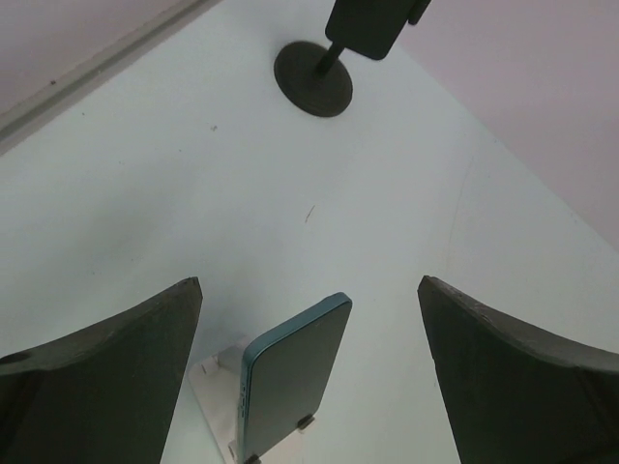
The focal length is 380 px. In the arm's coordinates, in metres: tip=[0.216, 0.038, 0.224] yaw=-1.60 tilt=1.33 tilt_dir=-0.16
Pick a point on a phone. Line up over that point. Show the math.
Phone: pixel (286, 364)
Spot straight below the gripper: (198, 347)
Error right in the picture: about 0.023 m
Error up in the picture: about -0.025 m
Picture right, in the arm's axes = (cos(yaw), sin(yaw)) = (cos(-1.60), sin(-1.60)) = (-0.029, -1.000)
Picture up, in the arm's axes = (-sin(yaw), cos(yaw)) = (1.000, -0.029)
Move = error right * picture right + error up * picture up = 0.023 * (-0.029, -1.000) + (-0.025) * (1.000, -0.029) = (-0.026, -0.022) m
Goal = tip + move = (0.216, 0.038) + (-0.026, -0.022) = (0.190, 0.016) m
Distance to move = sqrt((-0.026)^2 + (-0.022)^2) = 0.034 m
Lined up to begin with (within 0.02 m)? 0.034 >= 0.02, so no
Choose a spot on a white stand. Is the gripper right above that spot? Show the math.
White stand: pixel (216, 376)
Spot straight below the gripper: (198, 347)
Error right in the picture: about 0.018 m
Error up in the picture: about -0.023 m
Picture right, in the arm's axes = (cos(yaw), sin(yaw)) = (cos(-1.60), sin(-1.60)) = (-0.029, -1.000)
Picture up, in the arm's axes = (-sin(yaw), cos(yaw)) = (1.000, -0.029)
Move = error right * picture right + error up * picture up = 0.018 * (-0.029, -1.000) + (-0.023) * (1.000, -0.029) = (-0.024, -0.017) m
Goal = tip + move = (0.216, 0.038) + (-0.024, -0.017) = (0.192, 0.021) m
Distance to move = sqrt((-0.024)^2 + (-0.017)^2) = 0.029 m
Lined up (within 0.02 m)? 0.029 >= 0.02, so no
